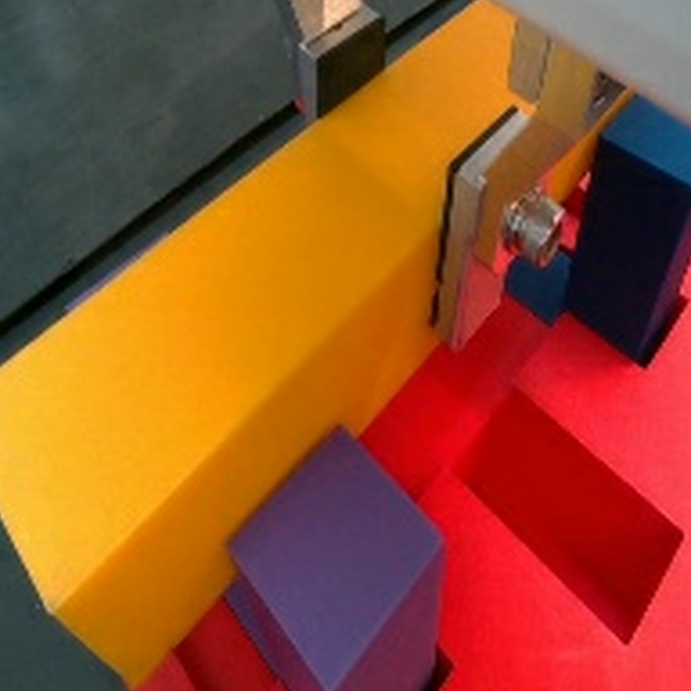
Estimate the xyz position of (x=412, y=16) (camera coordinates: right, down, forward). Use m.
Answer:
(0.052, -0.193, 0.443)

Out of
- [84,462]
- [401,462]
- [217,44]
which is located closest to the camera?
[84,462]

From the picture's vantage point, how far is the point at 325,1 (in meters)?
0.128

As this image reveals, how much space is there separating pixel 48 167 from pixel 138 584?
0.887 feet

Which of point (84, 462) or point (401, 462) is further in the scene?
point (401, 462)

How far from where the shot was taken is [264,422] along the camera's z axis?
0.331 feet

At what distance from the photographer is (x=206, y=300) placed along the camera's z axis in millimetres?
109

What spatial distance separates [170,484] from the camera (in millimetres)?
90

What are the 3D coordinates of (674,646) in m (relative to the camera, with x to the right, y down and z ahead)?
(0.087, 0.060, 0.144)

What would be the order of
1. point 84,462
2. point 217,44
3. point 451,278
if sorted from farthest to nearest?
1. point 217,44
2. point 451,278
3. point 84,462

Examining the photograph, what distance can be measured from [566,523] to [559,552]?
0.013m

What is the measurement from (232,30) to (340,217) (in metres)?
0.284

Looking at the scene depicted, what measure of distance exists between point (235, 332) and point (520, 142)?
5.9 centimetres

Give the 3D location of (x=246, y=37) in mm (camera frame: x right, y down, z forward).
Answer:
(-63, -147, 364)

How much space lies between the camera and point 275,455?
109mm

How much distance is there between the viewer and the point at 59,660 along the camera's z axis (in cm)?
21.0

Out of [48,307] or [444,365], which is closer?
[444,365]

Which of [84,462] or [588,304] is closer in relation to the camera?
[84,462]

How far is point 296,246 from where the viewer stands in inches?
4.49

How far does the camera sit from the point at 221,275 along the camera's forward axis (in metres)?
0.111

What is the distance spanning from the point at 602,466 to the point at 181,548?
0.132 meters

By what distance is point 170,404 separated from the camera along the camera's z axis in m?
0.098

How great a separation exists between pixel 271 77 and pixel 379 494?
0.306 metres
